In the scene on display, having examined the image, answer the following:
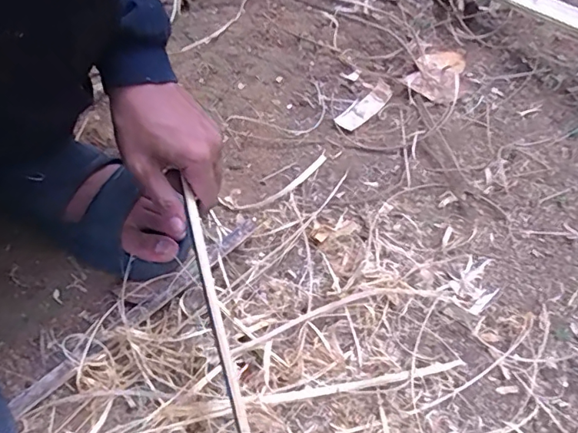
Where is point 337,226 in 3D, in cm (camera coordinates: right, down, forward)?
(5.6, 1.1, 56.6)

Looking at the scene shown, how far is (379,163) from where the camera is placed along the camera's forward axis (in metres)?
0.619

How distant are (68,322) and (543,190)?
1.856ft

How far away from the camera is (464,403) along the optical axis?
0.459 meters

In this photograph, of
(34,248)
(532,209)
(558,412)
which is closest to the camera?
(558,412)

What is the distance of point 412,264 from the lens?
20.89 inches

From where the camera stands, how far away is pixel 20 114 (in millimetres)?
376

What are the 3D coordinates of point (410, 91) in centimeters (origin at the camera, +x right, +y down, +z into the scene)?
(16.4, -16.8, 68.1)

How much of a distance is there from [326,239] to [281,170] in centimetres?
11.3

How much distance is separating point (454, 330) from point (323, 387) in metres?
0.150

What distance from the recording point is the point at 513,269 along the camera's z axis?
54.4 cm

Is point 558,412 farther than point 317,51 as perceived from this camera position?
No

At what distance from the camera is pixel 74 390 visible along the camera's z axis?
461 millimetres

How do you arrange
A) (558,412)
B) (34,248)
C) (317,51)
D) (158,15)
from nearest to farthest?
(158,15) → (558,412) → (34,248) → (317,51)

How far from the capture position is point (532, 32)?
0.749 m

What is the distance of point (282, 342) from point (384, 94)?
1.228 ft

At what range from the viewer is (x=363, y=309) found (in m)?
0.499

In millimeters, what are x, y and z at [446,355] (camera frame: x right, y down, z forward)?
(158, 139, 487)

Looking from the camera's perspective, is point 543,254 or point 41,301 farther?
point 543,254

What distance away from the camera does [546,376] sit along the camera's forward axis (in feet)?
1.594

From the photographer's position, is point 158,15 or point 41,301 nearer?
point 158,15

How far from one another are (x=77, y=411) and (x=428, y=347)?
0.347 meters

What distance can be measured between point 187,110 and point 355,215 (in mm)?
246
